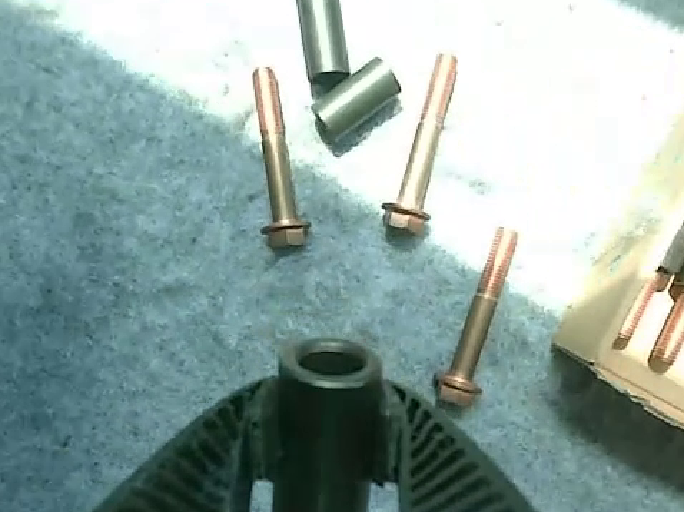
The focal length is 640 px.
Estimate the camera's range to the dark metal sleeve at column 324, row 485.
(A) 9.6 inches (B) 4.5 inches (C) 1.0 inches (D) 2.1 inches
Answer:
B
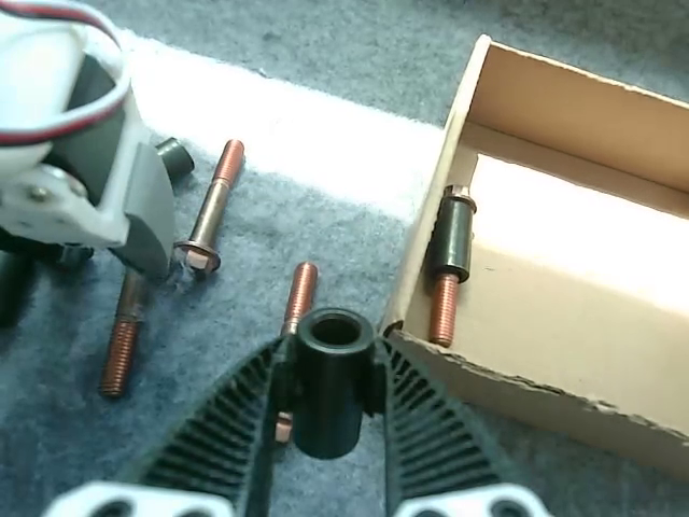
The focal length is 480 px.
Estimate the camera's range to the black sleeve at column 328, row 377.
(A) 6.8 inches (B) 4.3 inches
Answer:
B
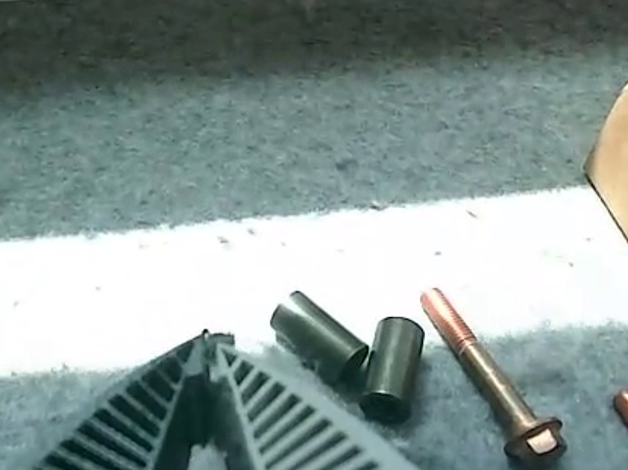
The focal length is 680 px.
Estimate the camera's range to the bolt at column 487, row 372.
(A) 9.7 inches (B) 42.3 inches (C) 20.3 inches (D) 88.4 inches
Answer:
A
